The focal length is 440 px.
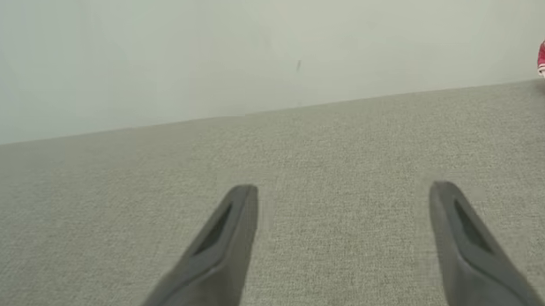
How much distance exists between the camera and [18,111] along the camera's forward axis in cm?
76.1

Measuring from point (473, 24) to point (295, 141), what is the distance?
32.8 centimetres

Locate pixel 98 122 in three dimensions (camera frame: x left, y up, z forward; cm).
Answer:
(26.3, 4.6, 73.2)

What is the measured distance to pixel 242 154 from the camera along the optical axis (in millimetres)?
375

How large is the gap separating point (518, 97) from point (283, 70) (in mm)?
340

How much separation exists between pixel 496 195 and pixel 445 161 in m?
0.05

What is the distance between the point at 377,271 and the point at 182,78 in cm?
51.2

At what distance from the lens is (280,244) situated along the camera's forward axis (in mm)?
257

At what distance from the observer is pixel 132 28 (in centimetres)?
65.4

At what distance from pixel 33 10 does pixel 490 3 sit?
0.62 metres

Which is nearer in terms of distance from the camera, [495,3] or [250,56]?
[495,3]

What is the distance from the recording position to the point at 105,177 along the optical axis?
39.5 centimetres

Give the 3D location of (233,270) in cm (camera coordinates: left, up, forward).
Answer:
(0.8, -2.5, 9.2)

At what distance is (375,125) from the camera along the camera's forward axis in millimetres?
368

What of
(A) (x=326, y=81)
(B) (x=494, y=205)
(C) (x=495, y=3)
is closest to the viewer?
(B) (x=494, y=205)

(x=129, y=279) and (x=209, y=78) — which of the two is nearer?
(x=129, y=279)

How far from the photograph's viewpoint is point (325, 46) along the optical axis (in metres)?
0.60

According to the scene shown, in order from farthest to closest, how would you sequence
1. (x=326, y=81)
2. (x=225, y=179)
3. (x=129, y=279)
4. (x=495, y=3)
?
(x=326, y=81), (x=495, y=3), (x=225, y=179), (x=129, y=279)

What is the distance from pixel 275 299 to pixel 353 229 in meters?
0.06

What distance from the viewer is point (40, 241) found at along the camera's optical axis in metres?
0.33

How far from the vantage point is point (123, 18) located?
2.136 ft

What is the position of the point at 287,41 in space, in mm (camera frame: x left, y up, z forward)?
(-23, 152, 607)

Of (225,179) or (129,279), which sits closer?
(129,279)
